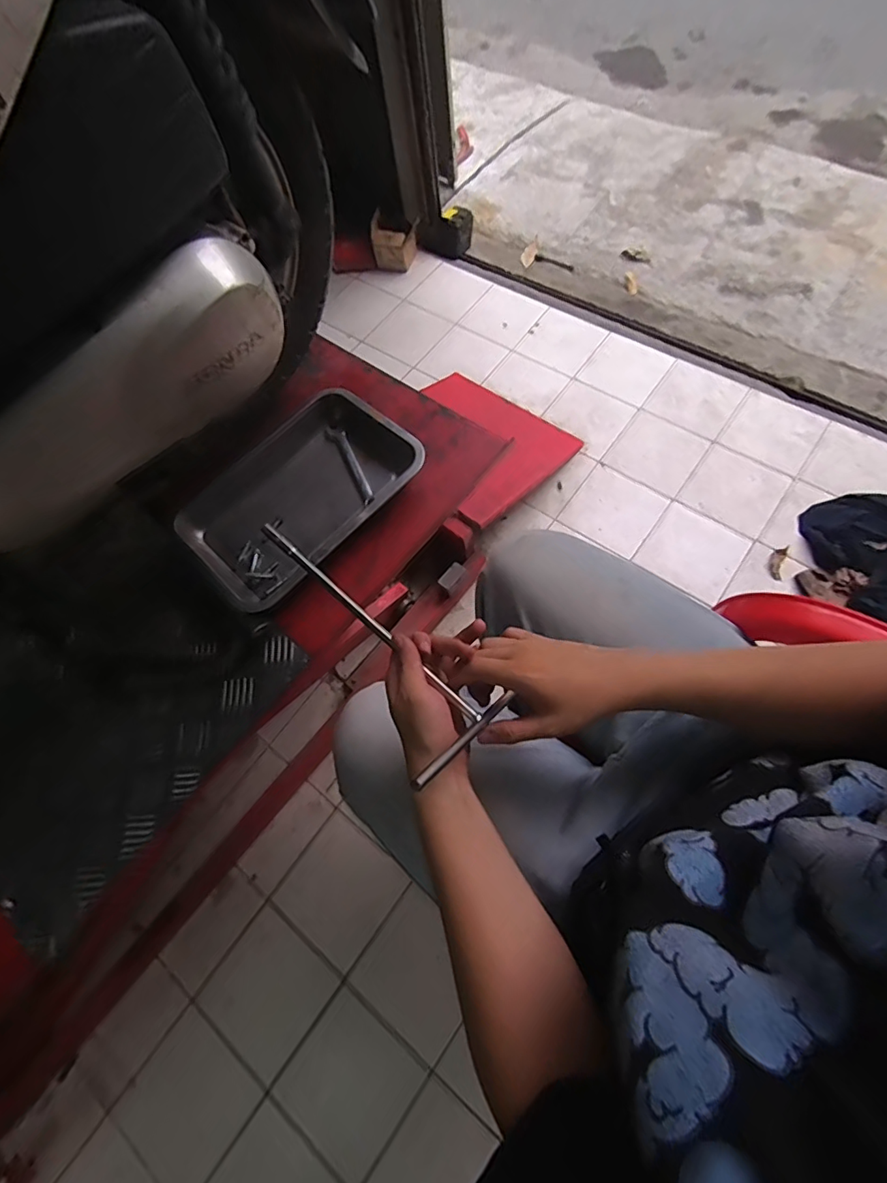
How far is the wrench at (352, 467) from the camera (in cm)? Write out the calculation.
Opposite edges: (331, 427), (372, 502)
True size parallel to the image plane ≈ 11.9 cm
Apparent size = √((372 - 331)² + (502 - 427)²) = 85 px
Focal length ≈ 510 px
Depth = focal length × true size / apparent size = 510 × 11.9 / 85 = 71.4 cm
